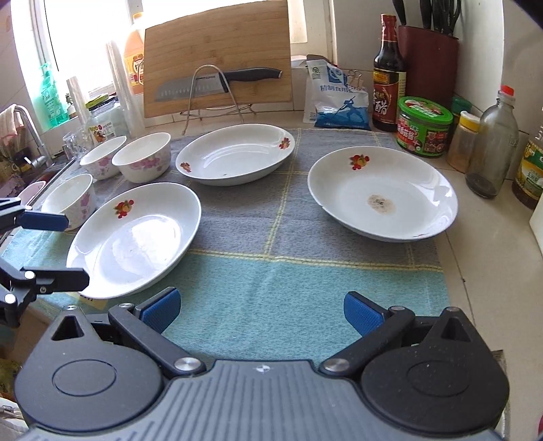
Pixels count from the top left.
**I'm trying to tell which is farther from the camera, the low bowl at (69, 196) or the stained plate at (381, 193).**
the low bowl

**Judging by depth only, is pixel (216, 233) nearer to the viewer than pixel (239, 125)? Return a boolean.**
true

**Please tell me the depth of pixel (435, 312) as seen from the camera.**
roughly 17.0 centimetres

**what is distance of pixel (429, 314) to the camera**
roughly 17.1 centimetres

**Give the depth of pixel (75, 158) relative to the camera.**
roughly 50.8 centimetres

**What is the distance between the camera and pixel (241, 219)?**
roughly 29.0 centimetres

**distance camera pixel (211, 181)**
roughly 30.9 centimetres

